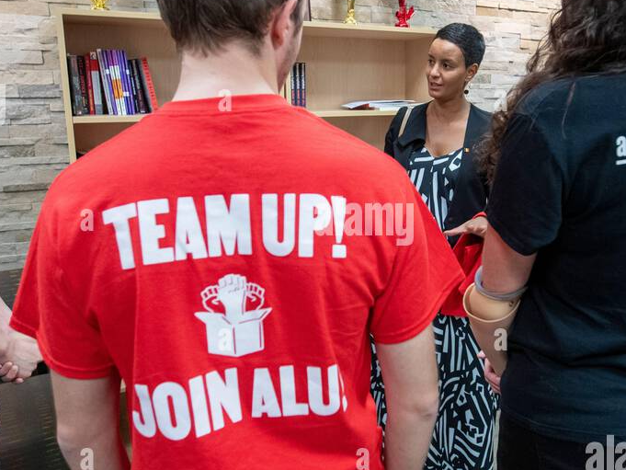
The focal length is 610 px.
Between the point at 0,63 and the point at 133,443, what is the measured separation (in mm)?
2369

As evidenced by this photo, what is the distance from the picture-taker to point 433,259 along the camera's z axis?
84 centimetres

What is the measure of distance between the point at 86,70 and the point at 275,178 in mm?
2250

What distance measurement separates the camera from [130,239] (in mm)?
689

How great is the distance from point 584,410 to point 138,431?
64 centimetres

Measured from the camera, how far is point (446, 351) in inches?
85.1

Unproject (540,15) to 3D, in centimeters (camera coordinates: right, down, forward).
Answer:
(150, -143, 397)

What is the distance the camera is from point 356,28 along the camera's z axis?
3062mm

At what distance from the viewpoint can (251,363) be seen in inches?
28.9

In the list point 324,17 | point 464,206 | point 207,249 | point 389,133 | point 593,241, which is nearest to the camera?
point 207,249

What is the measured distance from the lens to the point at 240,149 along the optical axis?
2.29 ft

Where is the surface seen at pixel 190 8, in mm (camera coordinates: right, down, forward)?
(-135, -254, 721)

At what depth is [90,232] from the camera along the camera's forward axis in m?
0.69

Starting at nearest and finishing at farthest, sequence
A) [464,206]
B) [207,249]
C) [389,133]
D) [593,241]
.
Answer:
[207,249]
[593,241]
[464,206]
[389,133]

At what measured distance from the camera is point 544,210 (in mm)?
854

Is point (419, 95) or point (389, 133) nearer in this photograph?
point (389, 133)

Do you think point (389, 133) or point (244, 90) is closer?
point (244, 90)

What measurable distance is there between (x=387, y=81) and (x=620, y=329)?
9.24 feet

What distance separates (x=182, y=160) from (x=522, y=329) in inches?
24.2

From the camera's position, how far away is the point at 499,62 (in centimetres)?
384

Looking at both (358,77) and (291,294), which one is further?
(358,77)

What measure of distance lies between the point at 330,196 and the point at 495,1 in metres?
3.51

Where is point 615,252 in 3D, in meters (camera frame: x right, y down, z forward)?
(0.44, 0.03, 0.86)
